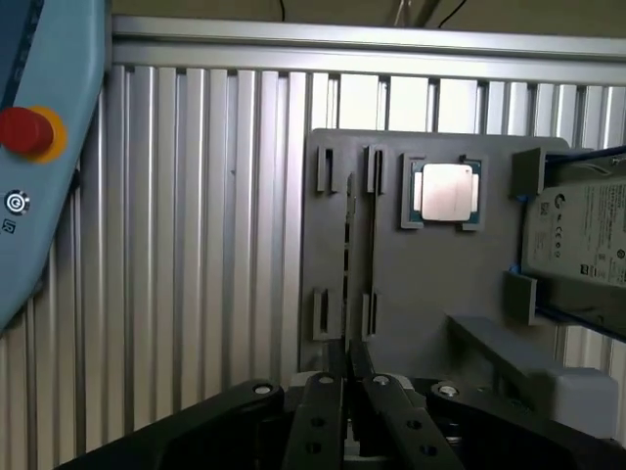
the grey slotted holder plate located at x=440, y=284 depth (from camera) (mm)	305
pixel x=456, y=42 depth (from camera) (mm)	300
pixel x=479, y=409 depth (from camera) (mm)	92
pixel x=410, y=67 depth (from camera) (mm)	301
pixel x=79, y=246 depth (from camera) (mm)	307
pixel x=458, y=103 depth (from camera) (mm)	304
